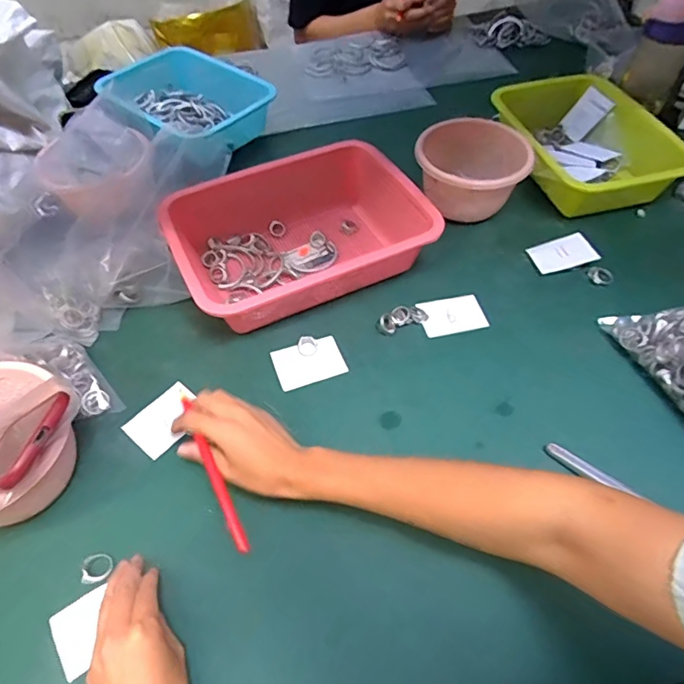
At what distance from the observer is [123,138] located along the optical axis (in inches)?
27.32

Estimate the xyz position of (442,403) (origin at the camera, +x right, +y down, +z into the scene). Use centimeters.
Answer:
(10.7, 6.5, 53.5)

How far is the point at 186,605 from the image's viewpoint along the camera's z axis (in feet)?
1.357

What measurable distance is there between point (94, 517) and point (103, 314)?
0.251 meters

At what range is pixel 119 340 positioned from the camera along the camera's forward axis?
58.3cm

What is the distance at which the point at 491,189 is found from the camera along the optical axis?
62.7 centimetres

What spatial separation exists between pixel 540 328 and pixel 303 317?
28.3 centimetres

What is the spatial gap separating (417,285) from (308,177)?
24.8 centimetres

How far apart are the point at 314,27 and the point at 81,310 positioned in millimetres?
972

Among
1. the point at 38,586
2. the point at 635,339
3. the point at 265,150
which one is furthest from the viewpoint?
the point at 265,150

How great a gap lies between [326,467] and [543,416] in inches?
10.19

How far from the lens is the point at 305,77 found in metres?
1.002

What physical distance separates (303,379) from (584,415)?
0.998ft

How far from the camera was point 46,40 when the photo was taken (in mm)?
810

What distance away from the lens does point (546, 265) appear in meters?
0.643

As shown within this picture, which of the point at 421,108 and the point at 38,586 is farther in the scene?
the point at 421,108

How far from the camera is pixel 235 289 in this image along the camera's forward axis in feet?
2.036

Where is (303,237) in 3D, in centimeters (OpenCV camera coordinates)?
(-5.4, -14.6, 69.5)

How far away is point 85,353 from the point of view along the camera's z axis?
1.850ft

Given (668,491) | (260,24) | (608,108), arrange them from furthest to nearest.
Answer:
(260,24) → (608,108) → (668,491)

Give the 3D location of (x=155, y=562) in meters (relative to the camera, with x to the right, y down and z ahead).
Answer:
(-0.165, 0.195, 0.435)

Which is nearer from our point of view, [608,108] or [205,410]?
[205,410]

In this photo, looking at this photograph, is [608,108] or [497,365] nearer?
[497,365]
